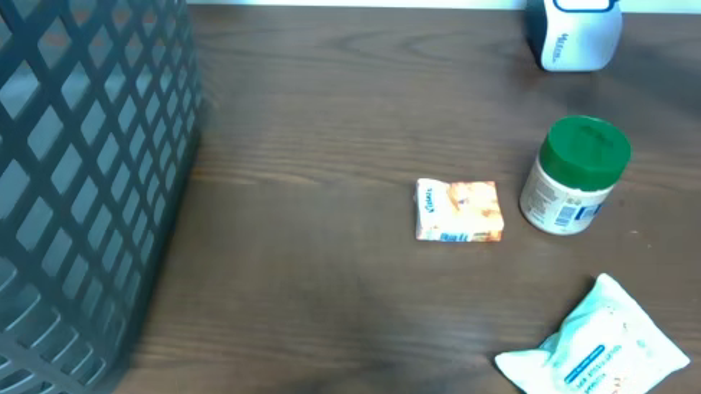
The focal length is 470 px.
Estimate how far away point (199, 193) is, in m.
0.439
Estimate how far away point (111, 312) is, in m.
0.295
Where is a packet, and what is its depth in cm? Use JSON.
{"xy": [608, 357], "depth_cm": 32.8}
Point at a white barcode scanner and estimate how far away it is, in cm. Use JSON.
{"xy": [572, 26], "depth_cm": 51.8}
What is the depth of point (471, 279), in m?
0.393
